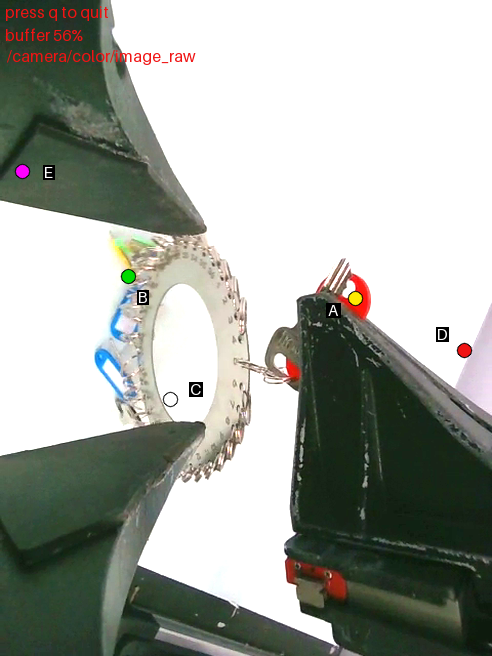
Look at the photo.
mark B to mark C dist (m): 0.12
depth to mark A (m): 0.14
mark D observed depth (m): 0.68
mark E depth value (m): 0.09
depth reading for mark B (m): 0.33
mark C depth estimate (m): 0.37
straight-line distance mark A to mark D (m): 0.63
